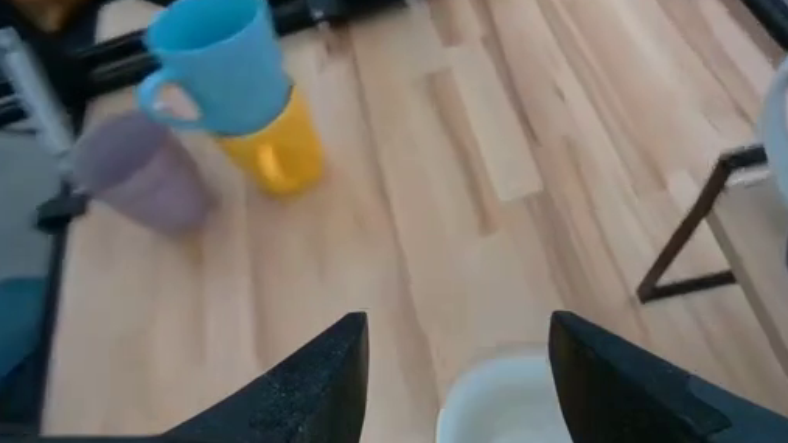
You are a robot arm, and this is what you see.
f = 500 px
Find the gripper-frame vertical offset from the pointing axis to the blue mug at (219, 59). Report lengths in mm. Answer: It's 53 mm up.
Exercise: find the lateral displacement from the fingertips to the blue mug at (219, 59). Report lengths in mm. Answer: Looks like 146 mm to the left.
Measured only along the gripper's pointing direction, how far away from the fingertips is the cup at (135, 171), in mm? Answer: That'd be 322 mm.
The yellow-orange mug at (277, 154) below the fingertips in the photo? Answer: No.
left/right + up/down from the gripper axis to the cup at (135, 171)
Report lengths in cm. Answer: Go 24.7 cm to the left and 3.6 cm down.
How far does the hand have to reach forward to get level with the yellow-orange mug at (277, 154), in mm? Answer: Roughly 331 mm.
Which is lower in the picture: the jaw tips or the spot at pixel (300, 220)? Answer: In the picture, the jaw tips appear lower than the spot at pixel (300, 220).
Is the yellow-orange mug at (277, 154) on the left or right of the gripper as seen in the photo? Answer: Left, no doubt.
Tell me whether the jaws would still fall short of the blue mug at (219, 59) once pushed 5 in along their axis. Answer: Yes
